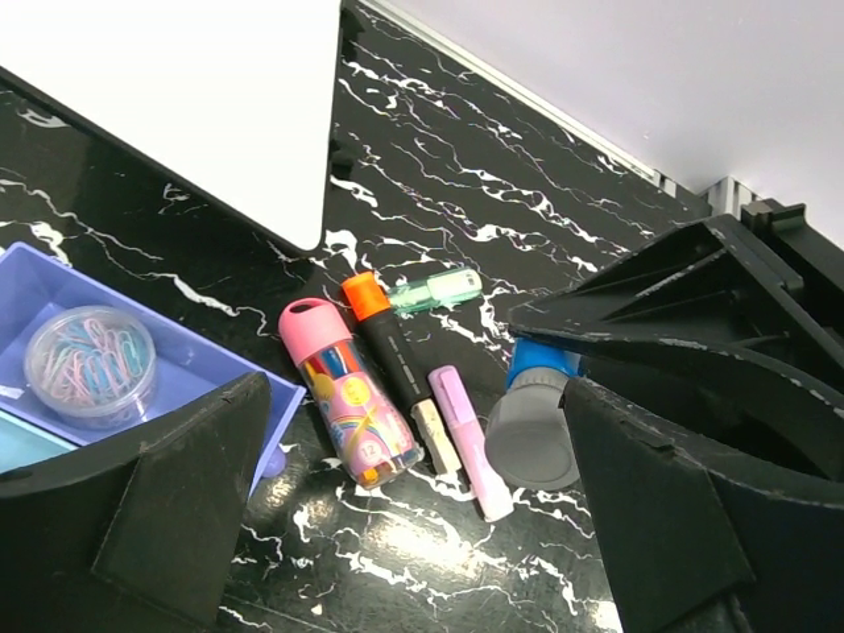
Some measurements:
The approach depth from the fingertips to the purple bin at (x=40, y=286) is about 5 inches.
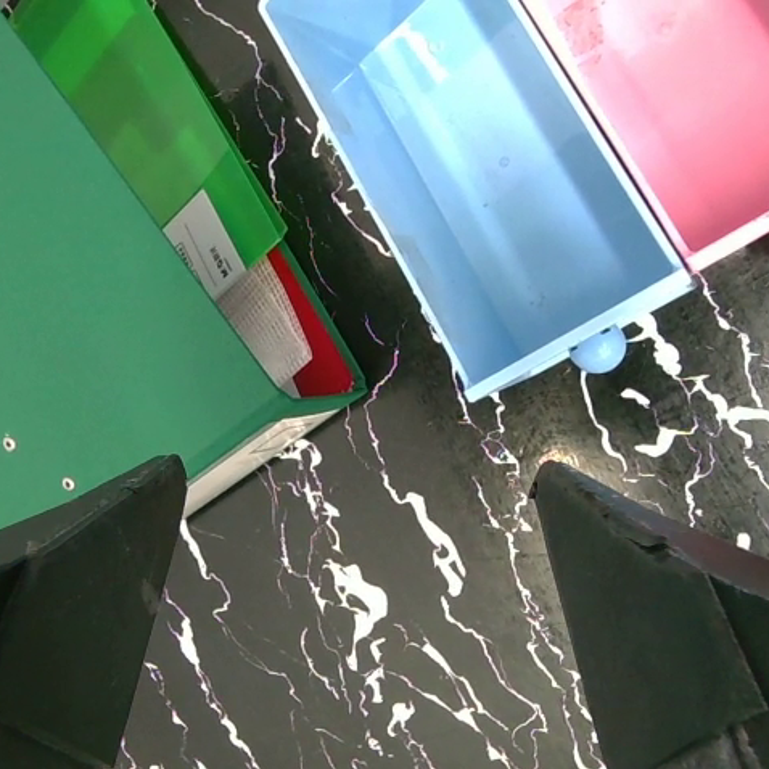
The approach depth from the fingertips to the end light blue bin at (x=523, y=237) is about 5 inches.
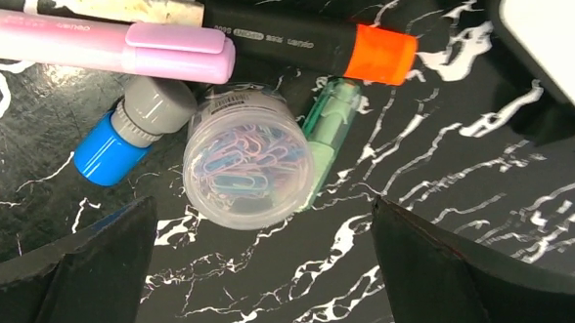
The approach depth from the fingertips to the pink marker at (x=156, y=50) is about 2 inches.
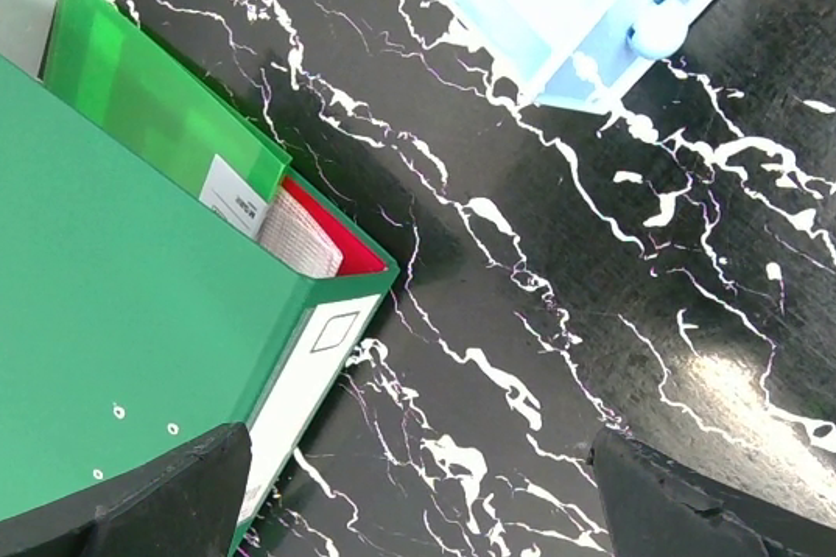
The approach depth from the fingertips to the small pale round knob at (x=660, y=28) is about 5 inches.
